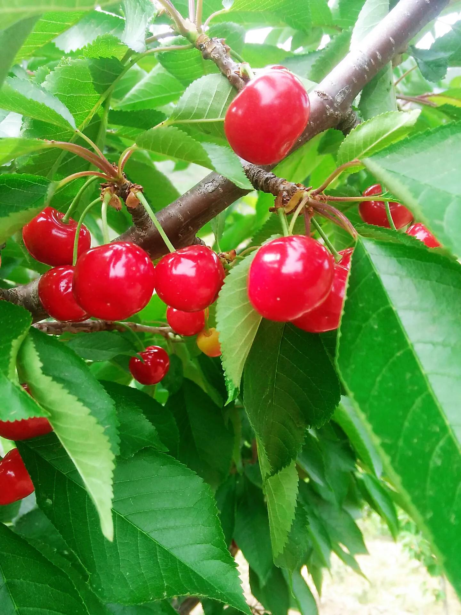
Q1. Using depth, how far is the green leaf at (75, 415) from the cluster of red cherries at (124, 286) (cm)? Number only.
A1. 4

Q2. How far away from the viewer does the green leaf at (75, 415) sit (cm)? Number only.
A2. 15

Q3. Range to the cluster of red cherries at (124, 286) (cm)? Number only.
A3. 17

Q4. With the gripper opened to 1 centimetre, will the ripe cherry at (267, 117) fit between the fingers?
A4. No

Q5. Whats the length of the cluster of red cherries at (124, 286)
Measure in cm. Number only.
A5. 6

